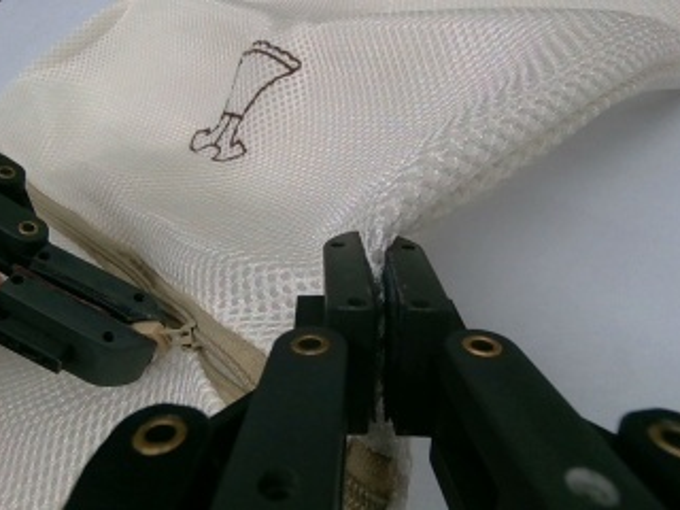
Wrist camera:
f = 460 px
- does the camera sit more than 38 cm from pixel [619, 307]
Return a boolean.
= false
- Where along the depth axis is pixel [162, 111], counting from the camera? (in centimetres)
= 26.5
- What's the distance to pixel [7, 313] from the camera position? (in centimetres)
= 12.8
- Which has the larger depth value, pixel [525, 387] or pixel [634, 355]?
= pixel [634, 355]
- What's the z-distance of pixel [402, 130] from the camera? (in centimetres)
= 20.6
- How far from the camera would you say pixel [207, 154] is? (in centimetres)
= 23.9
